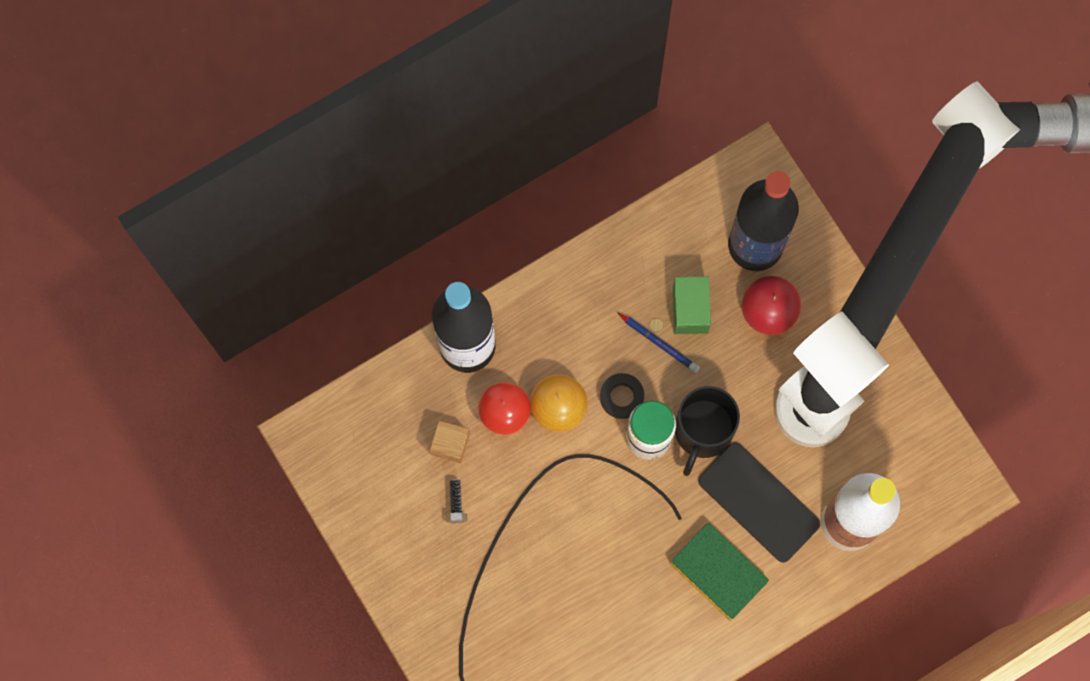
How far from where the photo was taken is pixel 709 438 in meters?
2.90

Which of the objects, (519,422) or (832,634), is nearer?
(519,422)

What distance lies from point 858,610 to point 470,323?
1058mm

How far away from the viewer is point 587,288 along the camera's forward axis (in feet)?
9.66

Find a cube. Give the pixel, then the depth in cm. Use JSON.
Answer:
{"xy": [450, 442], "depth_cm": 285.8}

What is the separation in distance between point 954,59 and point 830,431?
40.61 inches

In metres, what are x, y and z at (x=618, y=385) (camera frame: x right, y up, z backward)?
(0.099, -0.060, -2.909)

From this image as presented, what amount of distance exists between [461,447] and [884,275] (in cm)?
63.1

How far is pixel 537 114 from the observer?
3285 millimetres

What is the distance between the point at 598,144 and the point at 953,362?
0.69 m

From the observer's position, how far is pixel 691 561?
2.83m

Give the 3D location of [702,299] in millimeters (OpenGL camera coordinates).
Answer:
(208, 55, -2881)

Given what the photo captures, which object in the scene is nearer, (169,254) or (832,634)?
(169,254)

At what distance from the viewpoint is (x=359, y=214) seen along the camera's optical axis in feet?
10.61

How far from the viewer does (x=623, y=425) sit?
9.529 feet

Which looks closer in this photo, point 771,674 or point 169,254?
point 169,254

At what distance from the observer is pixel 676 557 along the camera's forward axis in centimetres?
283.1

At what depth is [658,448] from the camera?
2801 millimetres

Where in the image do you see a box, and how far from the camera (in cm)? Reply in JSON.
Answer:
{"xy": [691, 305], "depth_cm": 287.9}
